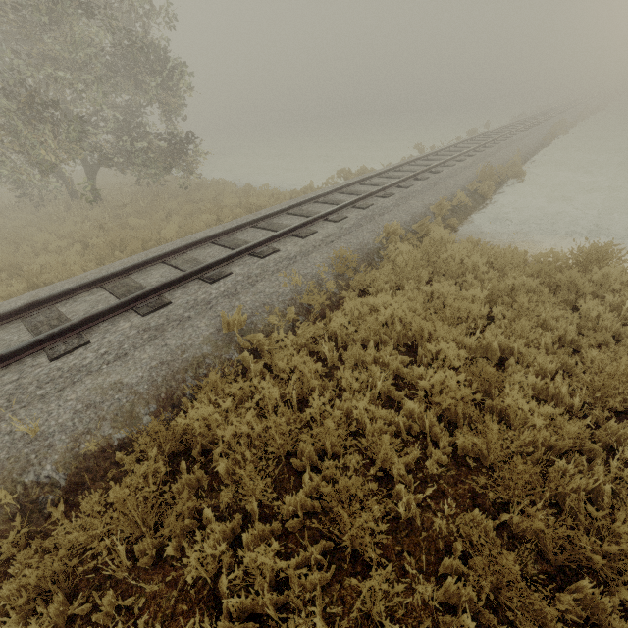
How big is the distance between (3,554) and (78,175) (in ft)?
97.7

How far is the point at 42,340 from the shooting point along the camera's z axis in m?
4.84

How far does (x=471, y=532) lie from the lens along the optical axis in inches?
109

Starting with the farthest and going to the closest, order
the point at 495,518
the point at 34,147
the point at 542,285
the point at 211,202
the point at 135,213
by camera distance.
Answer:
the point at 211,202
the point at 135,213
the point at 34,147
the point at 542,285
the point at 495,518

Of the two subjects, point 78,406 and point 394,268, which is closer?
point 78,406

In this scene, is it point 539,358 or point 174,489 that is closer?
point 174,489

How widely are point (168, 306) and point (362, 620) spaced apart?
5.11 meters

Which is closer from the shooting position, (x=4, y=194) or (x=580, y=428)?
(x=580, y=428)

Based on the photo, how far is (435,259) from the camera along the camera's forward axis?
23.4 feet

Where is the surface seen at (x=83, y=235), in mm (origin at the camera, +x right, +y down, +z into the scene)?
(-7597, -2576, 10367)

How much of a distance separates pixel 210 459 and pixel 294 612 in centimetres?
181

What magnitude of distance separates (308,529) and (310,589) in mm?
511

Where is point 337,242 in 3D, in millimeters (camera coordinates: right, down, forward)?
(587, -1812, 8000)

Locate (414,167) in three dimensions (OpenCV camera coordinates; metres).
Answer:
(4.67, -6.82, 14.59)

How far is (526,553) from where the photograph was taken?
2578 mm

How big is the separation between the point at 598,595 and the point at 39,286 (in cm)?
1118

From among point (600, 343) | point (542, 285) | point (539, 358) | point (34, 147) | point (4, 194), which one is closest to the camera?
point (539, 358)

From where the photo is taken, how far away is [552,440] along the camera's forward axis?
11.1 feet

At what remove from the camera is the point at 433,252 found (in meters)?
7.48

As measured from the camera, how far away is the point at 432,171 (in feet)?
43.4

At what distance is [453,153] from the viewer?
1650 cm

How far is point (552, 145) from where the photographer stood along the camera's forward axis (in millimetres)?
21297
